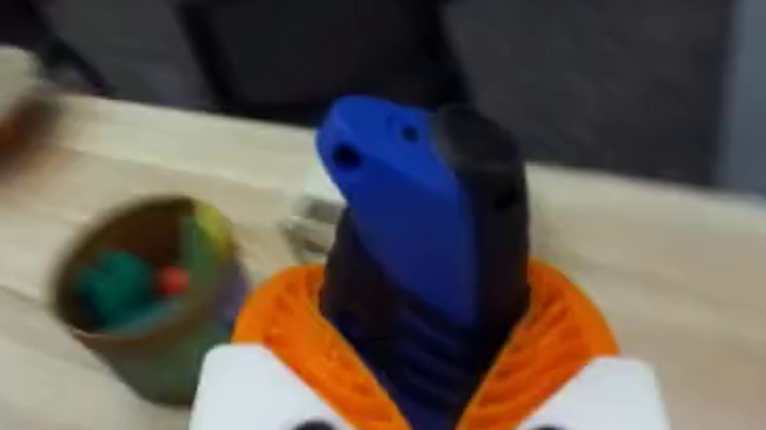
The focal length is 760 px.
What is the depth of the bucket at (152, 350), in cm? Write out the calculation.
Actual size ≈ 13.2 cm
Edge pixels: (101, 358), (224, 220)
Size in pixels = sqrt((224 - 101)^2 + (358 - 220)^2) = 185 px
Distance from the camera = focal length * actual size / size in pixels = 760 * 13.2 / 185 = 54.2 cm
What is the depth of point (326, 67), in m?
1.26
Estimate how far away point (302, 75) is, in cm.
124.3
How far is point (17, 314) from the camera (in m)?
0.71
